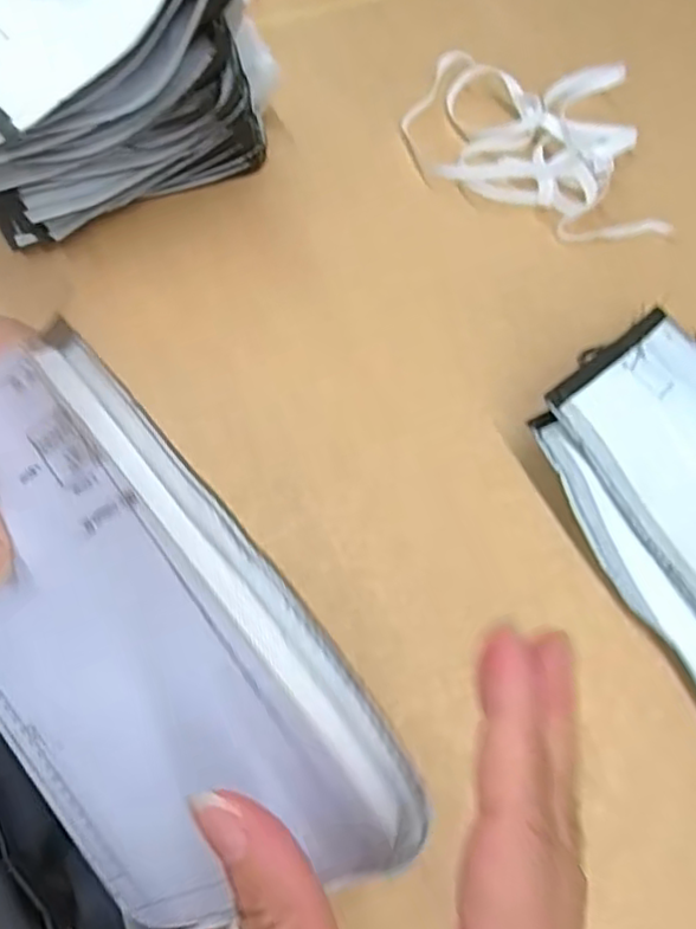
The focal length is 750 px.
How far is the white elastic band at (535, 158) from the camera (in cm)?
51.0
